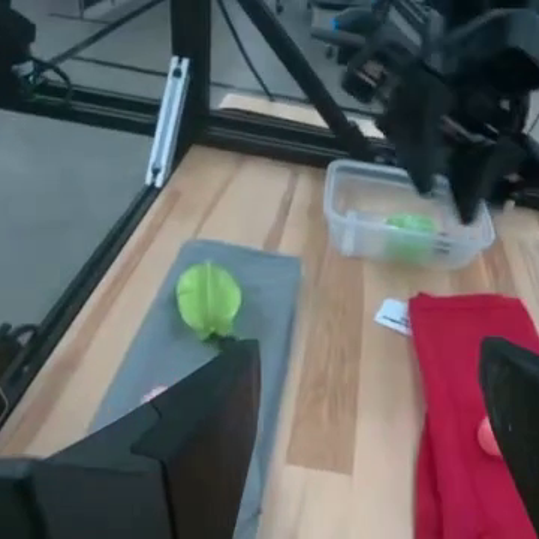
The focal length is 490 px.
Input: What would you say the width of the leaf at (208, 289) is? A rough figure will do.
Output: Roughly 5 cm.
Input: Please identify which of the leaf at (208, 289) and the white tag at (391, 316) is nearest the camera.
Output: The leaf.
